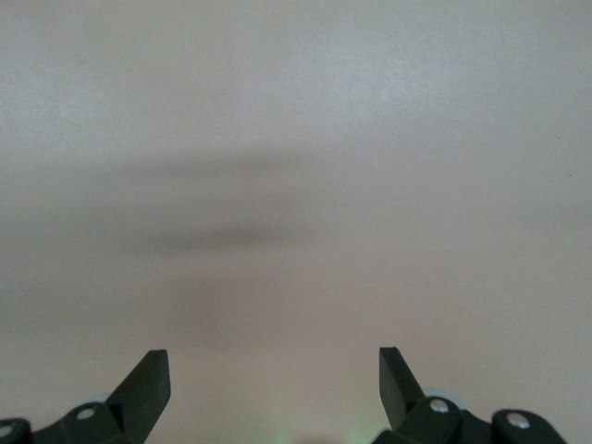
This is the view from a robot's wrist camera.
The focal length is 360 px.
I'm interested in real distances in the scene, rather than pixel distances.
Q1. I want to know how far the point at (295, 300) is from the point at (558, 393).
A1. 0.478 m.

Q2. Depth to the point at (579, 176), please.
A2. 0.500 m.

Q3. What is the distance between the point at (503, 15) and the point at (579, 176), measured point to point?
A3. 0.245 m.

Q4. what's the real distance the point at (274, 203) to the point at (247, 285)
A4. 0.140 m.

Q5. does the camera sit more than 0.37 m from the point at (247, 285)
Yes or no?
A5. Yes.

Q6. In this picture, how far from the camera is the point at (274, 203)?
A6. 0.527 m.

